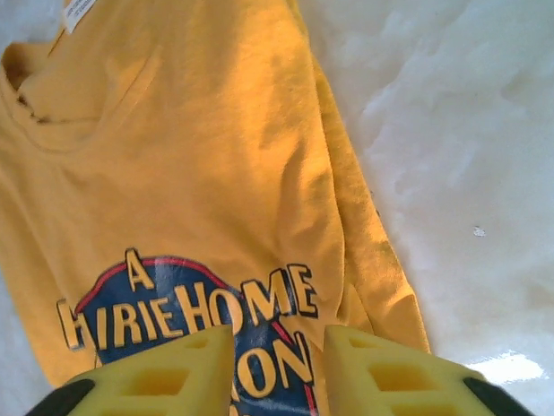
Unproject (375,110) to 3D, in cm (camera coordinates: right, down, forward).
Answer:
(4.4, -4.4, 15.9)

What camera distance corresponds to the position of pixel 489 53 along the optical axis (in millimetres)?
138

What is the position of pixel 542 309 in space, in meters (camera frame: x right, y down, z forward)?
(0.104, 0.040, 0.136)

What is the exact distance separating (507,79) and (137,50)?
16.0 cm

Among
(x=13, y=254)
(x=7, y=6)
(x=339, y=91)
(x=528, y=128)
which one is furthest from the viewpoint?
(x=7, y=6)

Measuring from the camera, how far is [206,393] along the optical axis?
6.3 centimetres

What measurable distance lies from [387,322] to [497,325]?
0.044 metres

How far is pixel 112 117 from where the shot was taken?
17.3cm

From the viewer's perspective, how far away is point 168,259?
179mm

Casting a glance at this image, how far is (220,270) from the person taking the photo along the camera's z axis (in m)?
0.169

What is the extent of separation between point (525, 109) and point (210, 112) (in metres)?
0.124

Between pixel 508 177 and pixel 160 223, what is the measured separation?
0.515 feet

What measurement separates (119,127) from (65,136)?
0.056 meters

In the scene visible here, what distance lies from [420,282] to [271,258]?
0.068 metres

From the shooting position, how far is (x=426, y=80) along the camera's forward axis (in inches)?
5.87

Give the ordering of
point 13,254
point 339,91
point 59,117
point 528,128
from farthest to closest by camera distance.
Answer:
point 13,254 > point 59,117 > point 339,91 > point 528,128

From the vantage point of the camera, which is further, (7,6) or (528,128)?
(7,6)

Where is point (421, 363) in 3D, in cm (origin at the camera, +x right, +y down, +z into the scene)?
(2.9, 3.1, 7.0)

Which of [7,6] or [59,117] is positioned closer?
[59,117]

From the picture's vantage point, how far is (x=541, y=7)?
5.13 inches

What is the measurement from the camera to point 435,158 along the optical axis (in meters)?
0.149

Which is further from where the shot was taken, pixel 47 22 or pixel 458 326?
pixel 47 22

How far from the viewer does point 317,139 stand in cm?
15.0
